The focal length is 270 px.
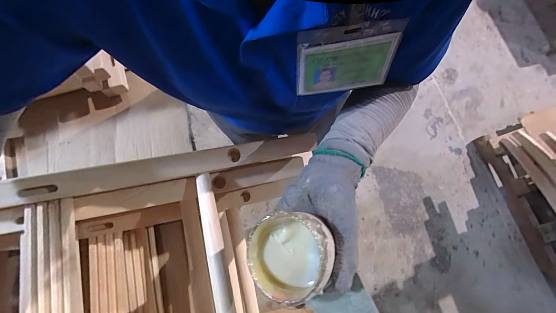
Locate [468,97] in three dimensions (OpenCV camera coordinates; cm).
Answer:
(114.3, -35.2, 164.8)

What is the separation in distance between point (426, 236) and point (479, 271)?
28.0cm

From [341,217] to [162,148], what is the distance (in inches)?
20.68

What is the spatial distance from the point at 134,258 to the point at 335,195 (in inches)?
15.58

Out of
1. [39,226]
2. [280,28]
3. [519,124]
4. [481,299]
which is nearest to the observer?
[280,28]

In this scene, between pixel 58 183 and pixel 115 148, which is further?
pixel 115 148

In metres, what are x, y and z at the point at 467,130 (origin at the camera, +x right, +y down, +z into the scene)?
(1.098, -0.152, 1.591)

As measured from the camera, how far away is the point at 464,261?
131.4cm

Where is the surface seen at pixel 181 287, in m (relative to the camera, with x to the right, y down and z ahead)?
(-0.207, 0.281, 0.588)

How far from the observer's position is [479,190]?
141.1 centimetres

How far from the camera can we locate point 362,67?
0.951 ft

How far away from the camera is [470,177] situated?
1.431 metres

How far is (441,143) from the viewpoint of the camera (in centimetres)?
151.0

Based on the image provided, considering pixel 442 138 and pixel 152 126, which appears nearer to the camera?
pixel 152 126

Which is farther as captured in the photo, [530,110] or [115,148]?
[530,110]

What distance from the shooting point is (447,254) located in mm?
1318

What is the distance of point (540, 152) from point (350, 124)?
59.66 inches

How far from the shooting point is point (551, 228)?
1270mm

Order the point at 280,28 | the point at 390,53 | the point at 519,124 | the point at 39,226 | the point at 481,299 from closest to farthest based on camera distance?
1. the point at 280,28
2. the point at 390,53
3. the point at 39,226
4. the point at 481,299
5. the point at 519,124

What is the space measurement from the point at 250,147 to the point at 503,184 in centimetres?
160.2

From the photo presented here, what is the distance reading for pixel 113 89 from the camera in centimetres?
64.7

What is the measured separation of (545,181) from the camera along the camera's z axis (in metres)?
1.282

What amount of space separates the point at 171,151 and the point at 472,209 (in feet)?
4.811
